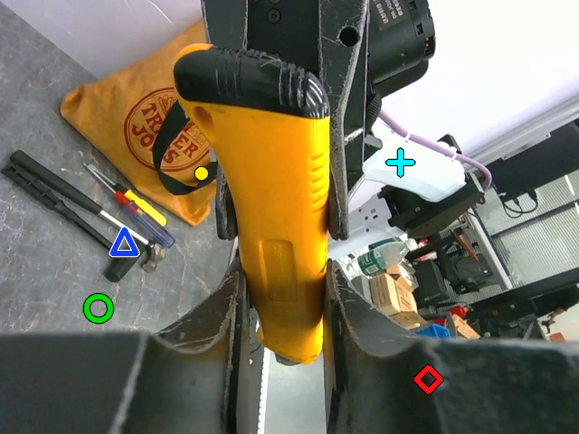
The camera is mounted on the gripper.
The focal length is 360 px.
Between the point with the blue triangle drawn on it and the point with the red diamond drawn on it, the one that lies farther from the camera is the point with the blue triangle drawn on it.
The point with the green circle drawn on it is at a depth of 47.0 cm.
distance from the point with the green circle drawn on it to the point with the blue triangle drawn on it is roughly 11.7 cm
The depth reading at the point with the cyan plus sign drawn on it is 38.5 cm.
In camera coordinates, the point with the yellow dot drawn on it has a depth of 61.5 cm.
